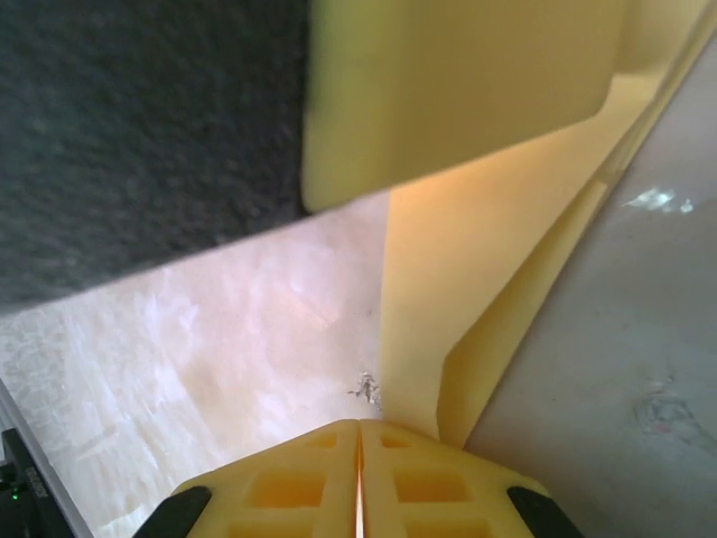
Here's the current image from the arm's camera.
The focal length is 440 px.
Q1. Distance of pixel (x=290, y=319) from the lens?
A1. I'd estimate 10.8 centimeters.

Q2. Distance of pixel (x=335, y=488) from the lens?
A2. I'd estimate 6.4 centimeters.

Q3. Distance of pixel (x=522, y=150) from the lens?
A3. I'd estimate 6.4 centimeters.

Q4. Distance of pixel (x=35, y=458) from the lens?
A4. I'd estimate 33.3 centimeters.

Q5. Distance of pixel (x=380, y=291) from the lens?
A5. I'd estimate 8.7 centimeters.

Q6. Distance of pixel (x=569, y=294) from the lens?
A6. I'd estimate 6.5 centimeters.

